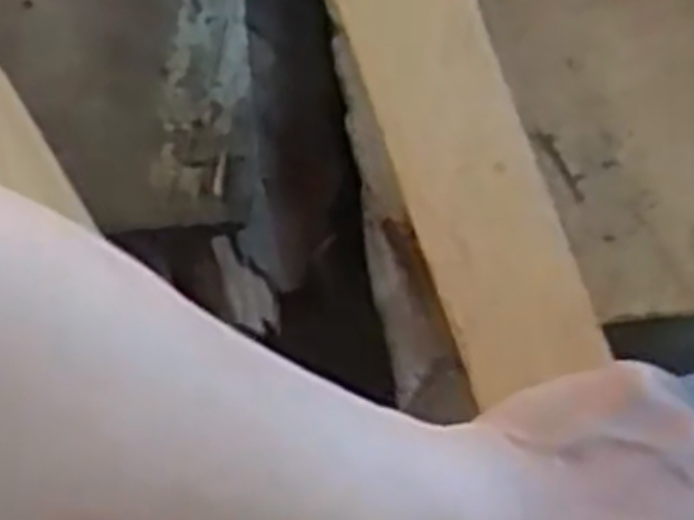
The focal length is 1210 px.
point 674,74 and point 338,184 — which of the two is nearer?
point 674,74

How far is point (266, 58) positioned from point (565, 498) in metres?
0.490

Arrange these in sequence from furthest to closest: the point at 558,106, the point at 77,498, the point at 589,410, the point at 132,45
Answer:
the point at 132,45
the point at 558,106
the point at 589,410
the point at 77,498

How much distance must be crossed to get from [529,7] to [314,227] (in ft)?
0.945

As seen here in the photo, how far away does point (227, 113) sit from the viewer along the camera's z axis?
708 mm

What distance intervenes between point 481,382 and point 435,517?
104 millimetres

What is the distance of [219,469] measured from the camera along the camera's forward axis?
0.261m

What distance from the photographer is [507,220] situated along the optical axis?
405 mm

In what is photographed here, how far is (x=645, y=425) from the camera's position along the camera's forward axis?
35.7cm

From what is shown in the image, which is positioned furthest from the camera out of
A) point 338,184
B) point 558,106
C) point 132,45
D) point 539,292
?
point 132,45

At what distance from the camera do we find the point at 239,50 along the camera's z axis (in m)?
0.742

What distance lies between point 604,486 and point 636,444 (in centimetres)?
1.6

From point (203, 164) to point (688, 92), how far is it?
12.82 inches

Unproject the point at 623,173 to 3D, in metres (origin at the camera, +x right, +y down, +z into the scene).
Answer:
(0.099, -0.031, 0.430)

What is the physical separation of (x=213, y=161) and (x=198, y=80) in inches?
2.39

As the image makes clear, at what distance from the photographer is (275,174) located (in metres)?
0.736

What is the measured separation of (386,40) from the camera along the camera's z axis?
16.67 inches

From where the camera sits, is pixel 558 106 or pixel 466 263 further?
pixel 558 106

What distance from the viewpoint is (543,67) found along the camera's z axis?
0.460 meters

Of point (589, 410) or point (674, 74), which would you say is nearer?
point (589, 410)

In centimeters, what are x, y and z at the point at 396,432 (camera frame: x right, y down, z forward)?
(1.3, 4.5, 31.8)

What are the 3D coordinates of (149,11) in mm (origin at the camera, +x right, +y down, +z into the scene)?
(-130, -163, 791)

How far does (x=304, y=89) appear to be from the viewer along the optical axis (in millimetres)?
781
